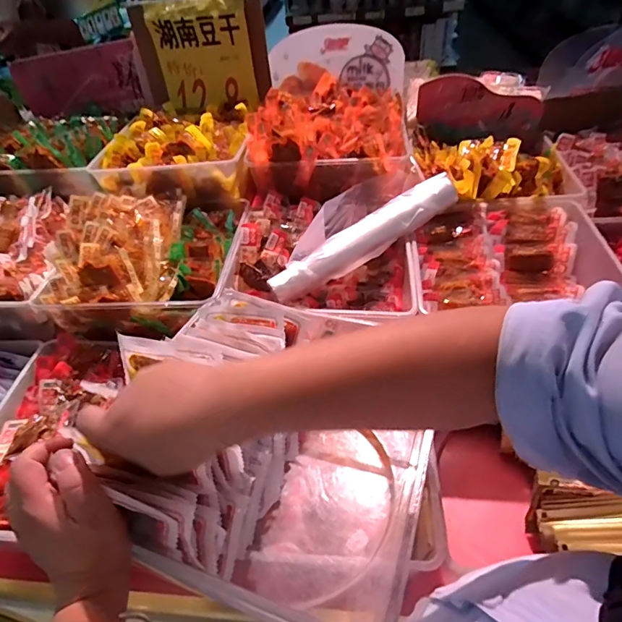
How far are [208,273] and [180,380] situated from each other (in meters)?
0.48

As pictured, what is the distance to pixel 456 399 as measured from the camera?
0.25 meters

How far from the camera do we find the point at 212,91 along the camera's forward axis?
99.5 cm

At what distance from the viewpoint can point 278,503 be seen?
0.49 metres

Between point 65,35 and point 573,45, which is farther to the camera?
point 65,35

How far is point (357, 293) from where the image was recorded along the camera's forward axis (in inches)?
28.79

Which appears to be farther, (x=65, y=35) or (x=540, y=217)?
(x=65, y=35)

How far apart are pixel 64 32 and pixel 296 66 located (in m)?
1.08

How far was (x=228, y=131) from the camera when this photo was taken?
34.66 inches

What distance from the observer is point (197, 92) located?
99.9 centimetres

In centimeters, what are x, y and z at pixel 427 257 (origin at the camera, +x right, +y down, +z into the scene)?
(19.7, -9.0, 72.9)

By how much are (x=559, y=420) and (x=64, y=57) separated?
1.20m

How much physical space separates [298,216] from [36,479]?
59.7 cm

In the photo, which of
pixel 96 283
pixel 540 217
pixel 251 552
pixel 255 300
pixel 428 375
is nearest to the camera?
pixel 428 375

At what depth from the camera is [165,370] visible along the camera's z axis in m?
0.27

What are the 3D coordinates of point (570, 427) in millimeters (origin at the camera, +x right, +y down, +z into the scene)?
(138, 62, 229)

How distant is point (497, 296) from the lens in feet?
2.20

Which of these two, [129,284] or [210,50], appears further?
[210,50]

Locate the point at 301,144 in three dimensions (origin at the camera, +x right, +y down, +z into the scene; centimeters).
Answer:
(-1.6, -30.0, 77.6)

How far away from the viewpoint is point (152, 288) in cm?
69.2

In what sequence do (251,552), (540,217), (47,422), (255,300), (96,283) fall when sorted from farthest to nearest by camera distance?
(540,217) → (96,283) → (47,422) → (255,300) → (251,552)

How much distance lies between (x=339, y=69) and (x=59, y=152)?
23.98 inches

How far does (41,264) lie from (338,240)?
50.8cm
